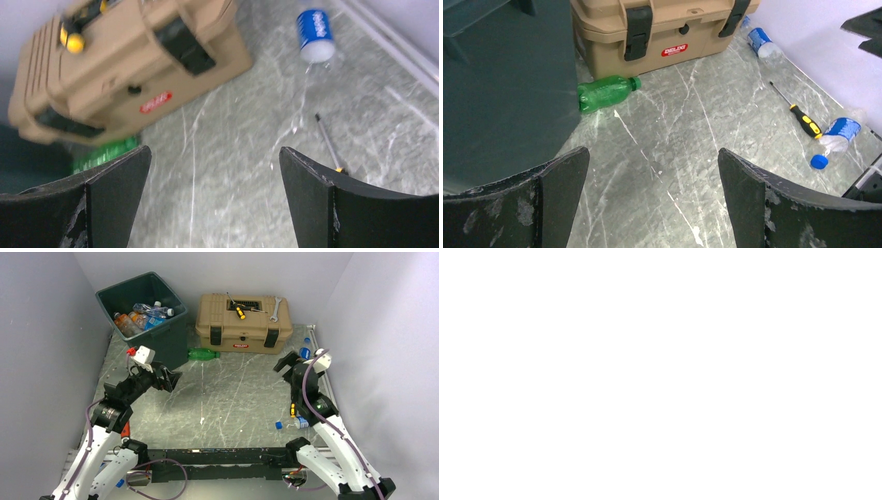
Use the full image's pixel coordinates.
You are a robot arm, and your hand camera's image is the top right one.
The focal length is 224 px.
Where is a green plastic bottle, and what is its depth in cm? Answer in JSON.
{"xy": [604, 93], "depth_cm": 46.9}
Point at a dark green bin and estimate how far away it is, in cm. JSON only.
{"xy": [505, 88], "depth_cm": 22.1}
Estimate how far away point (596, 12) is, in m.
0.36
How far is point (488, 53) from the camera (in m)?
0.18
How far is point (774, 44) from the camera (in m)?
0.67
